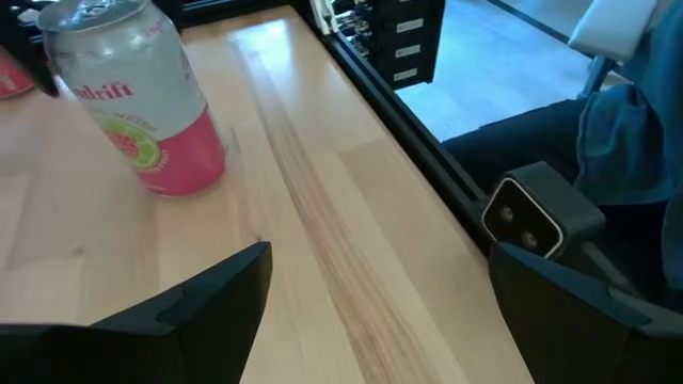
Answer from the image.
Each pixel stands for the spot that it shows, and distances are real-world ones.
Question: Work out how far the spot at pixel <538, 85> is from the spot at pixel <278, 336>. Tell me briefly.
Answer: Around 187.8 centimetres.

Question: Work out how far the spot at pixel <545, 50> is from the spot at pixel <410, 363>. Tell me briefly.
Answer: Around 219.4 centimetres.

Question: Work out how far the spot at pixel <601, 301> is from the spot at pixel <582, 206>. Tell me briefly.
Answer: Around 11.9 centimetres.

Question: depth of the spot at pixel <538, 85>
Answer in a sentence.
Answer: It's roughly 166.9 centimetres from the lens.

